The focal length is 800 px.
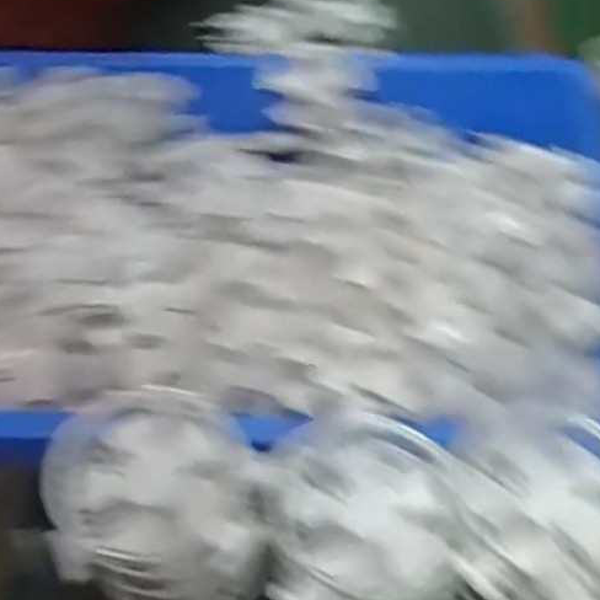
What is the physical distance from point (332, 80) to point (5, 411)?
386mm

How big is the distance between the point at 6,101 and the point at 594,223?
50.7 centimetres

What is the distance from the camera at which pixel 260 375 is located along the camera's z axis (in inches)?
19.15

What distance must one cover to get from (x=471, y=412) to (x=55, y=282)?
0.277m

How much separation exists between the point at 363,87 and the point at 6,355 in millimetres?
376

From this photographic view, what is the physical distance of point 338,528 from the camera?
1.279ft

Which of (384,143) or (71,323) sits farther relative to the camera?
(384,143)

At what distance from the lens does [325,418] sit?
1.500 feet

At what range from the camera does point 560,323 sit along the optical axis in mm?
534

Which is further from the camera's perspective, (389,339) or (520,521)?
(389,339)

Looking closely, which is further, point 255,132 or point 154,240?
point 255,132

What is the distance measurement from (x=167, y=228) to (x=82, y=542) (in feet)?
0.835

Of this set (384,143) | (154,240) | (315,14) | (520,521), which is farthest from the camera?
(315,14)

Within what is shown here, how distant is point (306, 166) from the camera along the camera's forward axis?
2.232 feet

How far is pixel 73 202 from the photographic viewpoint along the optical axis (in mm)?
563

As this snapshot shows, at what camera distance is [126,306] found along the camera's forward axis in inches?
20.07

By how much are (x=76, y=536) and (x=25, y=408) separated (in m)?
0.112

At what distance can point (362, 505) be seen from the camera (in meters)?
0.399

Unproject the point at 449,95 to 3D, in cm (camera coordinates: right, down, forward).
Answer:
(13.0, -17.8, 70.1)

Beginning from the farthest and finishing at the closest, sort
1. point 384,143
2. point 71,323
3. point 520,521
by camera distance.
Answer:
point 384,143
point 71,323
point 520,521

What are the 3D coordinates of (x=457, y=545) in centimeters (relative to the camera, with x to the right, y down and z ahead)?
(7.7, 12.0, 38.5)

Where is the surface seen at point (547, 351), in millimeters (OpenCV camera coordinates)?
(161, 34, 518)

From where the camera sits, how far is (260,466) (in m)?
0.429
